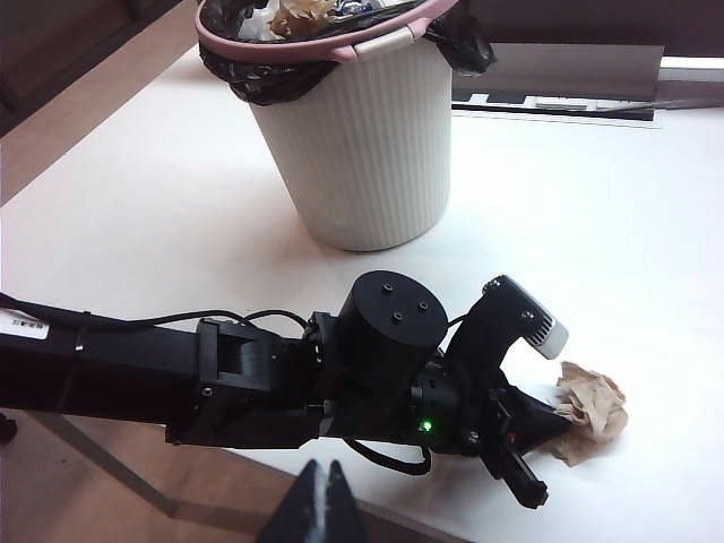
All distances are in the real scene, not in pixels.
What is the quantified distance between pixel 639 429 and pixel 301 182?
0.378 meters

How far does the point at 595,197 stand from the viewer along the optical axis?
59.3 centimetres

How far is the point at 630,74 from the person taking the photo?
705 mm

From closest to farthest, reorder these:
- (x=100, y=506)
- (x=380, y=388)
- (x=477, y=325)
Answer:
(x=380, y=388), (x=477, y=325), (x=100, y=506)

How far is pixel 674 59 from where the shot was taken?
0.718 metres

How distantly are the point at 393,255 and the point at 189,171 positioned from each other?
0.376 meters

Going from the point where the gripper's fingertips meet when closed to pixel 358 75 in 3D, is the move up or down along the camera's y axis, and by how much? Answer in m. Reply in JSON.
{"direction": "up", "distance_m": 0.192}

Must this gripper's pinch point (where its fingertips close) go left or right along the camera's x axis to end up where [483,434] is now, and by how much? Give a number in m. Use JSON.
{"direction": "right", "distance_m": 0.086}

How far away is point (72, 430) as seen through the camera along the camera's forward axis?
34.73 inches

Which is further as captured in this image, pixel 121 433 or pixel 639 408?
pixel 121 433

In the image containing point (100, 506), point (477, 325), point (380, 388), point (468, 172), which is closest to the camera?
point (380, 388)

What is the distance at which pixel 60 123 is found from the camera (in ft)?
9.073

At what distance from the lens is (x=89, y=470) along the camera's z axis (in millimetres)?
1348

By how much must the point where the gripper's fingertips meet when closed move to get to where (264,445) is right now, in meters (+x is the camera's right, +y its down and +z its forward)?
(-0.053, 0.066, 0.209)

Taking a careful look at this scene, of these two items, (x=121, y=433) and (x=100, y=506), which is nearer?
(x=100, y=506)

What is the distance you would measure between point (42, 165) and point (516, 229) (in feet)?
8.622

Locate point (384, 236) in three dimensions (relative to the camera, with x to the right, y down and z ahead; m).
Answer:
(0.017, -0.037, 0.572)

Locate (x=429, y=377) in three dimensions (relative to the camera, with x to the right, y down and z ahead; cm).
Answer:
(4.1, 7.2, 34.5)

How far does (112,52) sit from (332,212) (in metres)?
3.517

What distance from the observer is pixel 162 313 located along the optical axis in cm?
58.7

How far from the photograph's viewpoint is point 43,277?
2.192 ft

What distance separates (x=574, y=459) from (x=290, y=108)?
0.365 meters

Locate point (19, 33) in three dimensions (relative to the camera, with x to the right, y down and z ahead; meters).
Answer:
(-1.953, -1.325, 2.868)

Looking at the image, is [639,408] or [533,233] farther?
[533,233]

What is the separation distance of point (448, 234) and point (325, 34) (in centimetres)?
27.4

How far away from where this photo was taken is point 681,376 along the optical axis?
0.434 metres

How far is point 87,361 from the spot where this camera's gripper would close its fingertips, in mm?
200
